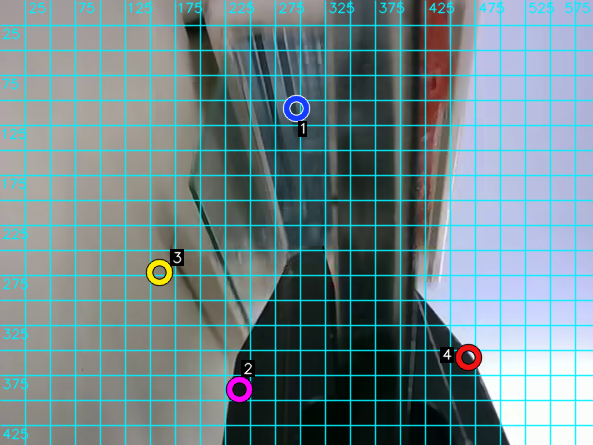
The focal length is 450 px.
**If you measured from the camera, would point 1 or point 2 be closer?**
Point 2.

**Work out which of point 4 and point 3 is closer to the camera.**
Point 4.

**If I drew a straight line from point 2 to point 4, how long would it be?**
Approx. 3.4 centimetres.

